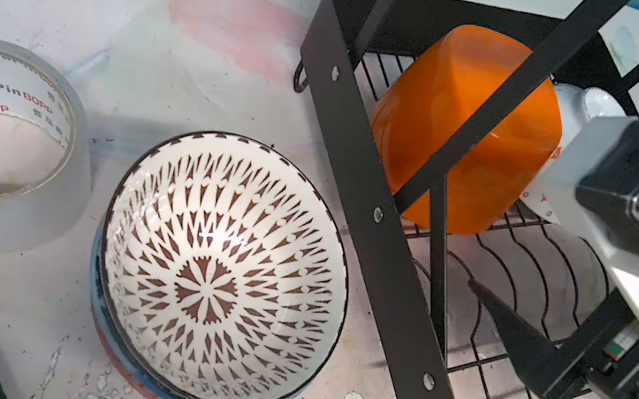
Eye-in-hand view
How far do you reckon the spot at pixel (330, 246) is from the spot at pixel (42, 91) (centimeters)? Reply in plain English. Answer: Taking depth into account, the spot at pixel (330, 246) and the spot at pixel (42, 91) are 17.3 cm apart.
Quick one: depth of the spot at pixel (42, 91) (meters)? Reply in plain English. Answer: Measured from the camera, the spot at pixel (42, 91) is 0.272 m away.
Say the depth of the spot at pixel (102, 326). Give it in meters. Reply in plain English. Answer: Relative to the camera, the spot at pixel (102, 326) sits at a depth of 0.184 m.
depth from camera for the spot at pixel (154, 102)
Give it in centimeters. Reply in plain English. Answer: The depth of the spot at pixel (154, 102) is 33.8 cm.
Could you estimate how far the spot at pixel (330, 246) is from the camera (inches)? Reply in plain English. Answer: The camera sees the spot at pixel (330, 246) at a depth of 9.6 in.
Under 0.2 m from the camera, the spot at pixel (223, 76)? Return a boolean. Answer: false
